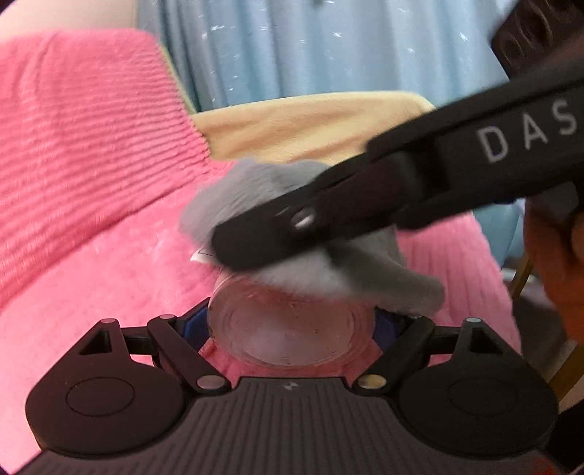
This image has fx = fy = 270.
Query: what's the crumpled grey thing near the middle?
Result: it looks like a piece of soft grey cloth.
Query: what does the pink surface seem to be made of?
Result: quilted or stitched fabric
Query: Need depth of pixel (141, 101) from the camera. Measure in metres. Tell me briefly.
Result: 0.448m, roughly.
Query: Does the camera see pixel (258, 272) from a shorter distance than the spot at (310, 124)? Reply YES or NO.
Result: YES
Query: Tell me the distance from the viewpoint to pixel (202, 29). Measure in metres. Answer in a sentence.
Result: I'd say 0.556m.
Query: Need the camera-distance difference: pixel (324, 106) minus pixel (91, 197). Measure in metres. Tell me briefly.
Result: Around 0.158m, I think.
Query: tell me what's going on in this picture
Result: a gripper is holding a crumpled grey cloth and a rounded, shiny pinkish object over a pink fabric surface, with a pale yellow piece and a light blue curtain-like backdrop behind.
